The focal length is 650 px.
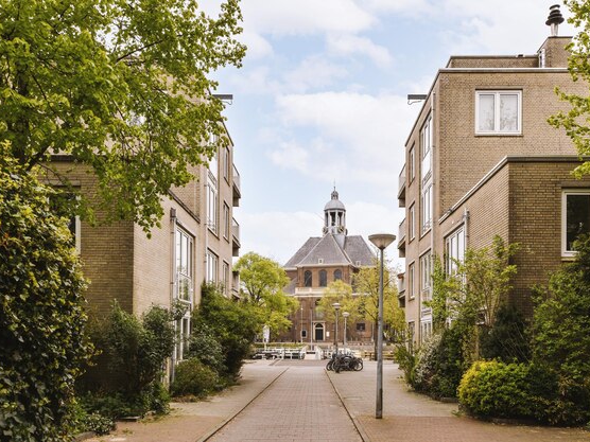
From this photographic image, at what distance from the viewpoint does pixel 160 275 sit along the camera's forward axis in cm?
1861

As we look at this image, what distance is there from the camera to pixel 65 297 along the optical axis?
25.2ft

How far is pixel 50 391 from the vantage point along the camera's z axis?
24.8 ft

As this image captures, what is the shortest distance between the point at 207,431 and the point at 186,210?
34.3 feet

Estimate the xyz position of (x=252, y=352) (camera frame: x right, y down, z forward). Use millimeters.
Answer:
(-1714, 5254, 26094)

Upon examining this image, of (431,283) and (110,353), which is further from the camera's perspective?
(431,283)

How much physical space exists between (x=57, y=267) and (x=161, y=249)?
11.2 m

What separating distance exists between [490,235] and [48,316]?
12638 mm

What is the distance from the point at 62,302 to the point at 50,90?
482 cm

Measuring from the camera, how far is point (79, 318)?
826cm

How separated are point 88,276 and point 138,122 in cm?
647

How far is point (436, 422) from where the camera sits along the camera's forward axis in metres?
14.4

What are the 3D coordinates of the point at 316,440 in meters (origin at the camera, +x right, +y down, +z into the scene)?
(0.41, 4.15, 12.34)

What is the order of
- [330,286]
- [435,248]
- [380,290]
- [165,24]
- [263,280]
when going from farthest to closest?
[330,286] → [263,280] → [435,248] → [380,290] → [165,24]

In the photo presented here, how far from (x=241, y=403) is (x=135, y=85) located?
10.1 metres

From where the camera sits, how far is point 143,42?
13.0m

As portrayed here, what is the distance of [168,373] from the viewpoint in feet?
63.8

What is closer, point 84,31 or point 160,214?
point 84,31

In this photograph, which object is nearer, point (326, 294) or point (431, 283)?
point (431, 283)

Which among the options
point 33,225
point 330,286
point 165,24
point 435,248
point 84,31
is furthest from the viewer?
point 330,286

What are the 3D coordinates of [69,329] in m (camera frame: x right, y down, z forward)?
(-2.69, 1.29, 7.83)

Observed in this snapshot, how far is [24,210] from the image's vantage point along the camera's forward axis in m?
6.48

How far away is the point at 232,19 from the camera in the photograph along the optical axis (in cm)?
1387
